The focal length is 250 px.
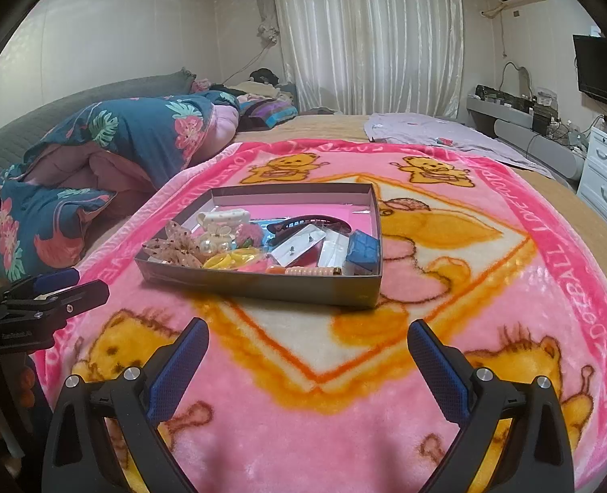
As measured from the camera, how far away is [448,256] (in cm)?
27.3

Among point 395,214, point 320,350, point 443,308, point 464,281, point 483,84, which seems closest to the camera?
point 320,350

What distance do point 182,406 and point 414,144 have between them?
2.668 feet

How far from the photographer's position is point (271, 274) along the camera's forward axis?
22.1cm

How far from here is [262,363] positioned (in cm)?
18.4

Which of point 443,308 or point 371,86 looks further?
point 371,86

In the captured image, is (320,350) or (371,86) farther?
(371,86)

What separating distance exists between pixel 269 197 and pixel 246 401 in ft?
1.116

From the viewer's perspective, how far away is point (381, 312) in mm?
222

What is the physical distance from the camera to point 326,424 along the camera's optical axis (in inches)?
5.40

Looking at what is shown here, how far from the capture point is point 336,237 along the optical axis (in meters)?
0.290

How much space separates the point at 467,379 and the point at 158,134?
695 millimetres

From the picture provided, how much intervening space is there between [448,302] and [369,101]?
2.700 meters

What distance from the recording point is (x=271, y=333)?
212mm

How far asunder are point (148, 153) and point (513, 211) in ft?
2.680

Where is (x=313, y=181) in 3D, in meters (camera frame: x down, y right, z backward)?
(-0.134, 0.020, -0.498)

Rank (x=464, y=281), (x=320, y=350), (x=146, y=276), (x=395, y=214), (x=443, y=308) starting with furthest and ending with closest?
(x=395, y=214)
(x=146, y=276)
(x=464, y=281)
(x=443, y=308)
(x=320, y=350)

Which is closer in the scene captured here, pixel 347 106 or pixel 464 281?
pixel 464 281

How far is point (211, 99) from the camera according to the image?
96.7cm

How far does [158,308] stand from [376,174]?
48.9 centimetres

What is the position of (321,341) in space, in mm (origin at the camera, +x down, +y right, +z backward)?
(82, 15, -201)

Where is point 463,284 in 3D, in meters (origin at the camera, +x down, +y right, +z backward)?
(0.042, 0.179, -0.232)

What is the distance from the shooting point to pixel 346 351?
18.9 cm
